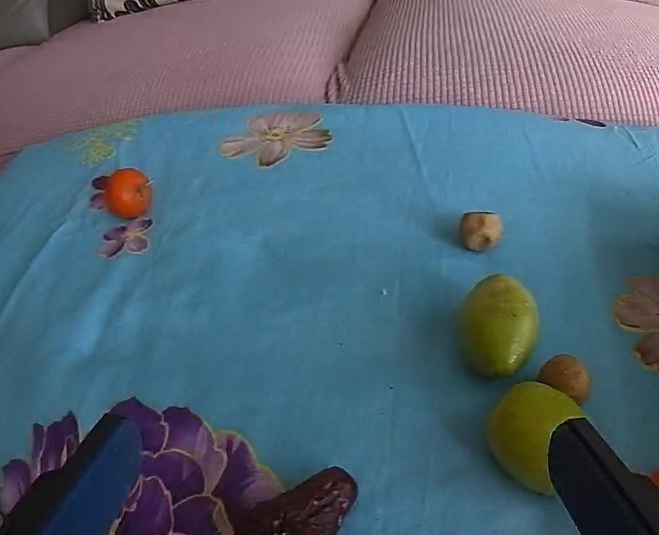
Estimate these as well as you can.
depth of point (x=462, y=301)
approx. 23 cm
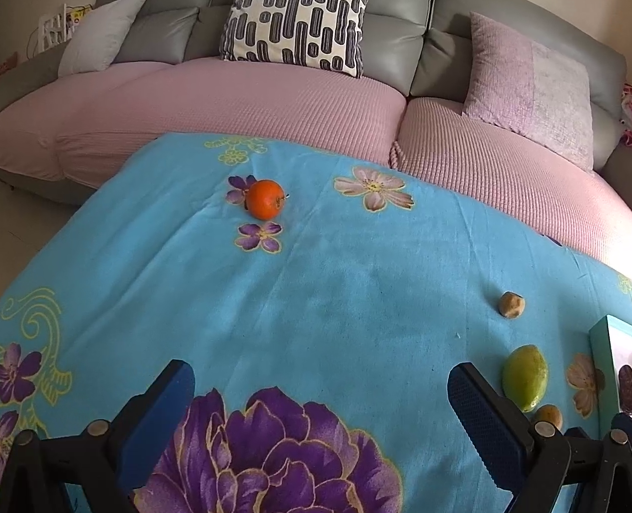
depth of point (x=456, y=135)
approx. 50 cm
